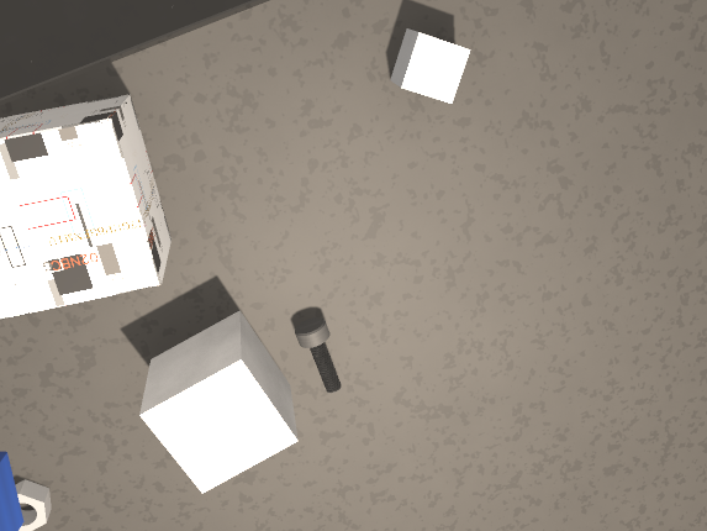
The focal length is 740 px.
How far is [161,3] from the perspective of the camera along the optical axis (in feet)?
3.087

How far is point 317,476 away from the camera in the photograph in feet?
1.592

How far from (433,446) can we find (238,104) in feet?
0.832

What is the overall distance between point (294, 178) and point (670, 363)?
286 mm

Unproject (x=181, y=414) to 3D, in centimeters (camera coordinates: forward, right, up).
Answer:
(38.7, -8.8, -7.6)

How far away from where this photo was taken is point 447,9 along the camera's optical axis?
390mm

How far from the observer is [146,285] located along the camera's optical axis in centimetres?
35.1

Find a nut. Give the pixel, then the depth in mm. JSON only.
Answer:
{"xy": [36, 500], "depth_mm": 444}

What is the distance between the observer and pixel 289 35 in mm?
383

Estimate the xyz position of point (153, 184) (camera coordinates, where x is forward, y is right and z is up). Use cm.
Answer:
(39.2, -10.4, 4.2)

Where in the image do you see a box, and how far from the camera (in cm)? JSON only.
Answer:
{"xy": [43, 208], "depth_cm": 33.1}

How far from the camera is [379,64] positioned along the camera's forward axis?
395 mm

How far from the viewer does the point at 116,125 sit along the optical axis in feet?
1.079

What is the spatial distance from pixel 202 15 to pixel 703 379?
2.425 ft

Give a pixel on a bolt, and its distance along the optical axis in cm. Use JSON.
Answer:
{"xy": [316, 340], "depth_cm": 42.8}

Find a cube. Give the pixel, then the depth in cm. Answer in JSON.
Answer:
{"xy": [429, 66], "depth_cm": 37.1}

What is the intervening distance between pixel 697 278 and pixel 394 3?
26.5 centimetres

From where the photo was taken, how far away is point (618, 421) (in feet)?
1.666
